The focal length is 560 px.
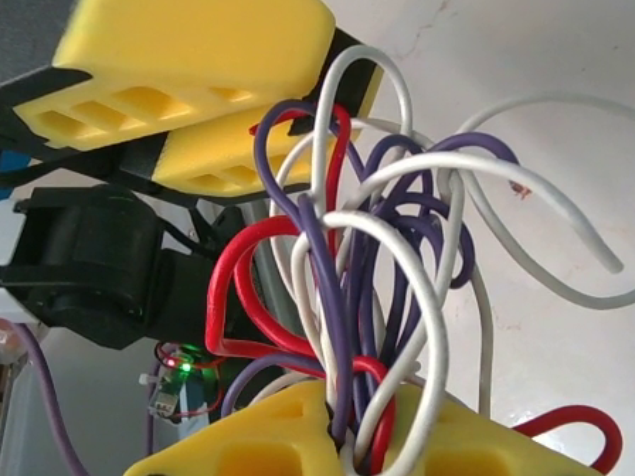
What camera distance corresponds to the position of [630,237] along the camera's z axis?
210 mm

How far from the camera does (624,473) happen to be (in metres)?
0.186

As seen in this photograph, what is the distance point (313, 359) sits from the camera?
0.096 metres

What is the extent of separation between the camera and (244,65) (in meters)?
0.086

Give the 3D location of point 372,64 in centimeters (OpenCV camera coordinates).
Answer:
(1.0, -3.3, 10.5)

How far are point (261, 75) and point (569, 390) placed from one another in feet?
0.600

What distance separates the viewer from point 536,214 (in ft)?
0.811

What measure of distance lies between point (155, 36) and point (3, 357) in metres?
0.898

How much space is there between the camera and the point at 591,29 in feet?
0.843

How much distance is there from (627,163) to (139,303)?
10.68 inches

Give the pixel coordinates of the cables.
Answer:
(363, 301)

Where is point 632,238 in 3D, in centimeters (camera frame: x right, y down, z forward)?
(12.3, 0.0, 20.9)

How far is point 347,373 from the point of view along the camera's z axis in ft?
0.252

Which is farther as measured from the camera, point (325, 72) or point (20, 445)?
point (20, 445)

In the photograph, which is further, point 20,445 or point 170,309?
point 20,445

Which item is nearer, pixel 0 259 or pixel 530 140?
pixel 530 140

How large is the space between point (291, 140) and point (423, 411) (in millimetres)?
62

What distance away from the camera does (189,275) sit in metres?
0.378
